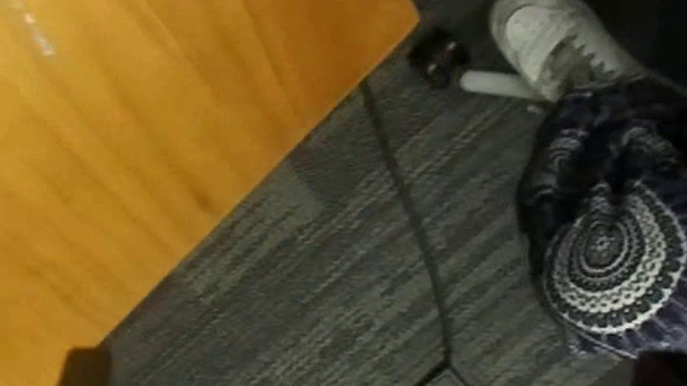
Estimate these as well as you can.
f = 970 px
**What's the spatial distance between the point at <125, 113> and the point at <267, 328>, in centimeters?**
about 101.7 centimeters

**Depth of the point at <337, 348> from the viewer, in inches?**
about 52.4 inches

